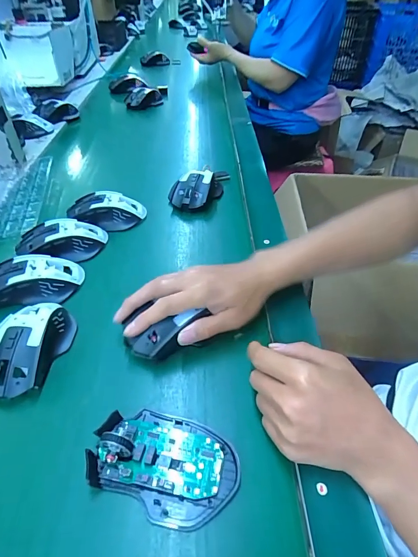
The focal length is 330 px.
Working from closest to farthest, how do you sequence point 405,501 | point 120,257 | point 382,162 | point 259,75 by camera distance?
point 405,501 < point 120,257 < point 259,75 < point 382,162

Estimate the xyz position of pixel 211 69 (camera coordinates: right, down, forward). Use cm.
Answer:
(0.8, -72.9, 116.3)

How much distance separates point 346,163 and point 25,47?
1.281 m

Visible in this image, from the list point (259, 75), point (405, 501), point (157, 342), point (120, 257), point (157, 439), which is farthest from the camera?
point (259, 75)

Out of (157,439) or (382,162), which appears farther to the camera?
(382,162)

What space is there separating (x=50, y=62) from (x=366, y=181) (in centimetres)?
98.8

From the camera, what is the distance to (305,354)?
0.931 ft

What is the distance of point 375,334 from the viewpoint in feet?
1.948

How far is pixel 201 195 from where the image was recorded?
0.531 meters

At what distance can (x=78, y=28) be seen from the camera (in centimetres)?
106.1

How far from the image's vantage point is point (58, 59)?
930mm

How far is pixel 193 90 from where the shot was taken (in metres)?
1.006

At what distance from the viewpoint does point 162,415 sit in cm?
29.7

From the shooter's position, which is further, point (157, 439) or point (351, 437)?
point (157, 439)

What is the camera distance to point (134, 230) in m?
0.512

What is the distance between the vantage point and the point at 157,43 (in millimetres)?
1898

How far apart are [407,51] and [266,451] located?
2471 mm

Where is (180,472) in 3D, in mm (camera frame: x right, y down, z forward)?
(-22, 150, 259)

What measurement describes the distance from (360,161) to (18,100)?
1561 millimetres

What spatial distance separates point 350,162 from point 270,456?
1.508 metres

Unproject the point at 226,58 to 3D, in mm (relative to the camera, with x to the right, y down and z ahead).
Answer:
(57, -713, 1083)

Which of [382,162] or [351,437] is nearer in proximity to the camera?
[351,437]

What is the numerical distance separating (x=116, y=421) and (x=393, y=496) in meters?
0.217
